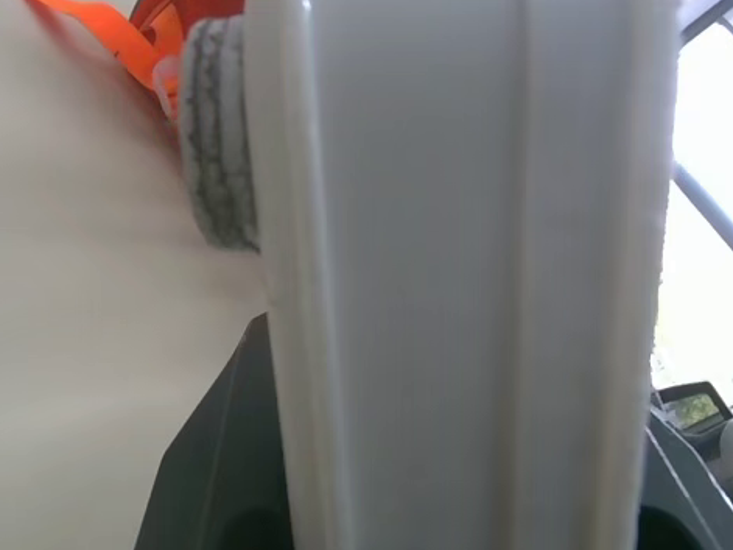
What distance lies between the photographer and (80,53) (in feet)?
1.132

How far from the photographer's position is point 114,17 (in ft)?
1.193

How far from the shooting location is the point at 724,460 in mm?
385

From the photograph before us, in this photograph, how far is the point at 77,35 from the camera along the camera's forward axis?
352mm

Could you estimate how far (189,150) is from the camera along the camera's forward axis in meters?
0.063

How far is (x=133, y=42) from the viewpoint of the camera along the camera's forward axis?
1.204 ft

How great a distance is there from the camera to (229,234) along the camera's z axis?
0.218ft

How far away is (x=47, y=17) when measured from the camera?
1.124 ft
